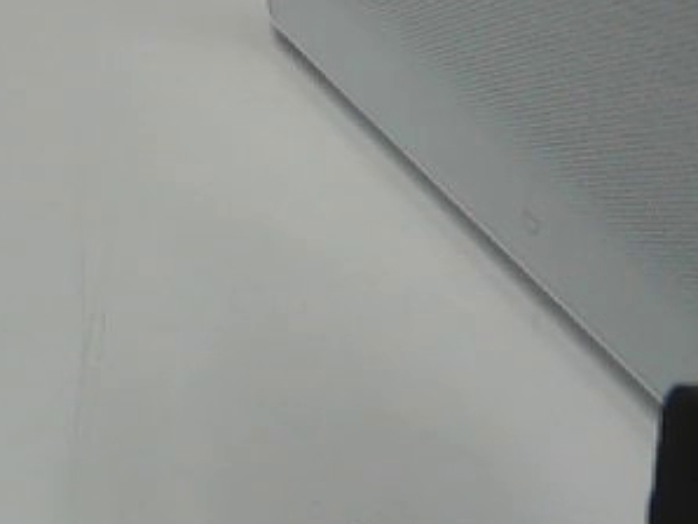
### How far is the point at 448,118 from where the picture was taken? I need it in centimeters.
around 45.4 cm

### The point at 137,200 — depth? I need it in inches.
around 19.2 in

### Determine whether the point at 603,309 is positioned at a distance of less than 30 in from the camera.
yes

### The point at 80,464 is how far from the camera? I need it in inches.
around 16.1 in

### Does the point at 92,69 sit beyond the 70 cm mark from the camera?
no

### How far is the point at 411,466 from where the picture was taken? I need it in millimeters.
around 417 mm

